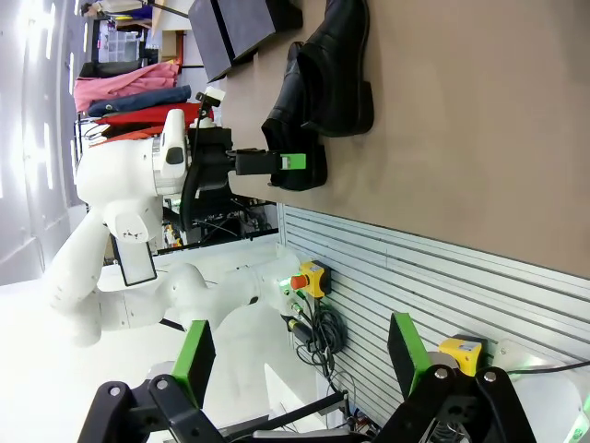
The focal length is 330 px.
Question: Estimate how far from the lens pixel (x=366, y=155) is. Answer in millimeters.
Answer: Seen from the camera, pixel (x=366, y=155) lies at a depth of 495 millimeters.

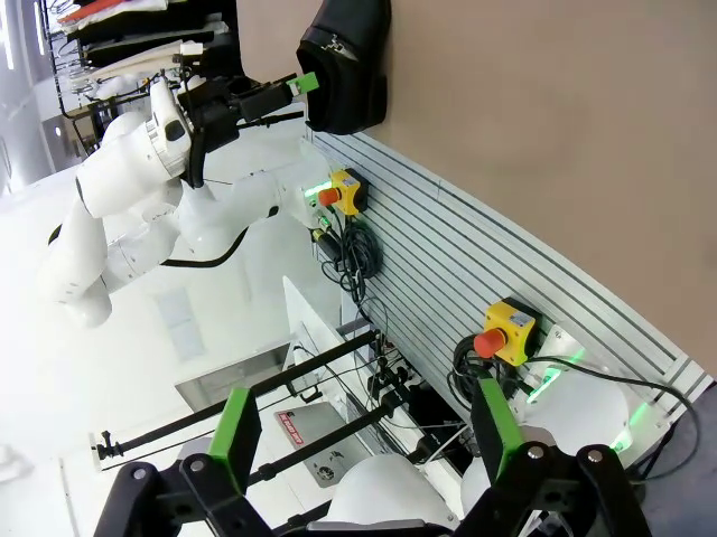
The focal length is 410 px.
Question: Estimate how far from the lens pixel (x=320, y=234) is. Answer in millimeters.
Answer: Seen from the camera, pixel (x=320, y=234) lies at a depth of 1151 millimeters.

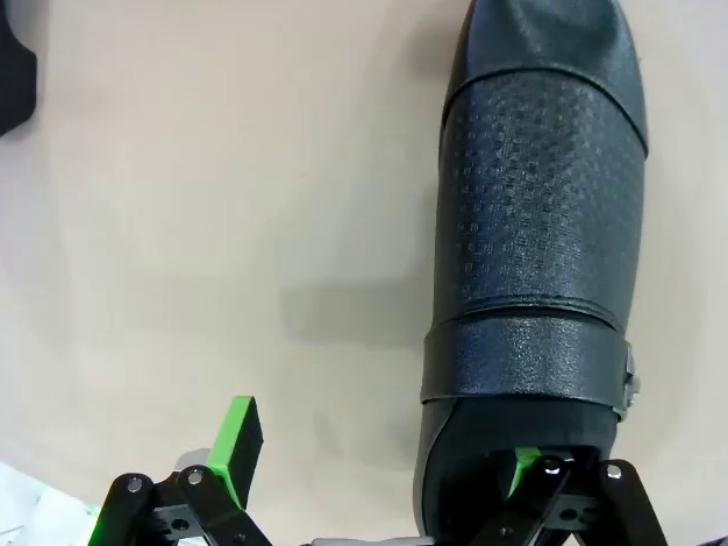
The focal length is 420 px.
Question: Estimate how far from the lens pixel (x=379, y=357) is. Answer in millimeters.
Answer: Seen from the camera, pixel (x=379, y=357) lies at a depth of 211 millimeters.

